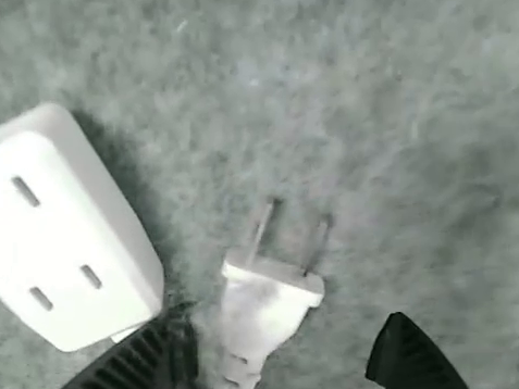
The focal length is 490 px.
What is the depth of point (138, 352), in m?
0.108
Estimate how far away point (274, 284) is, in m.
0.118
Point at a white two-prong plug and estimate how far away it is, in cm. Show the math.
Location: (269, 296)
Opposite edges: (220, 301), (311, 308)
Apparent span = √((311 - 220)² + (308 - 301)²) = 91 px
True span ≈ 2.2 cm
Depth = focal length · true span / apparent span = 490 · 2.2 / 91 = 11.8 cm
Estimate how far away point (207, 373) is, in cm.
13.9
